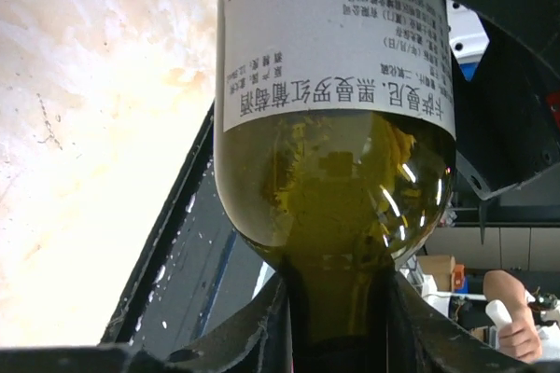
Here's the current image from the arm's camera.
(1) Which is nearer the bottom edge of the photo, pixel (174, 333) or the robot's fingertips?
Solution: Pixel (174, 333)
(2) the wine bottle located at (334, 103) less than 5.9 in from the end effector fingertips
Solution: Yes
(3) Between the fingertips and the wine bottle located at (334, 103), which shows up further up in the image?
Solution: The wine bottle located at (334, 103)
